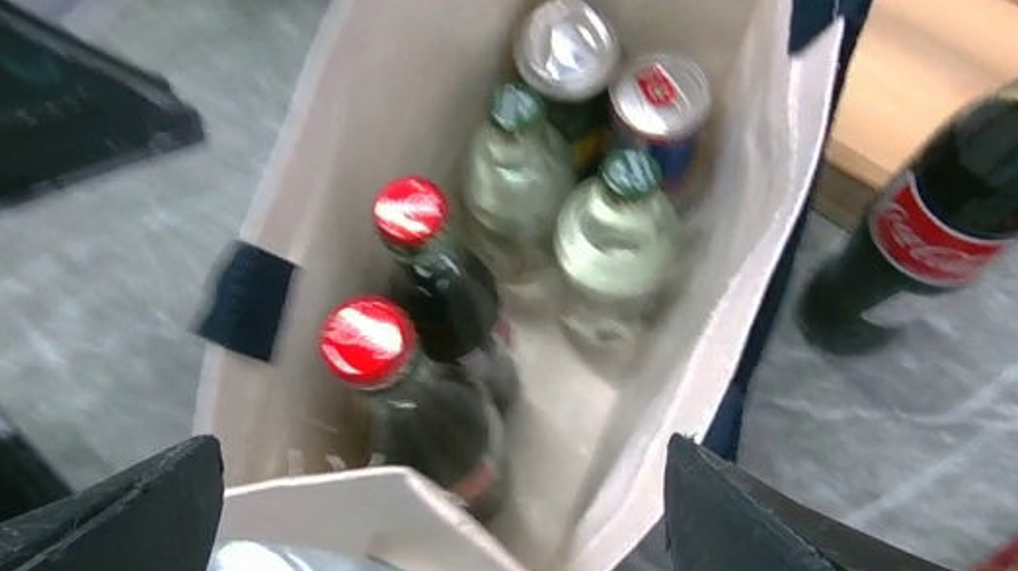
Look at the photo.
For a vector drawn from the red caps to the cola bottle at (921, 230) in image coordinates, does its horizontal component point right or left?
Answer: right
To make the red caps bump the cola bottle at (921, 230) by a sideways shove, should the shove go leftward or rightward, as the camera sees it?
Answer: rightward
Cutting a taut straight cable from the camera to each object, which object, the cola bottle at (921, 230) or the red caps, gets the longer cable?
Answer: the cola bottle
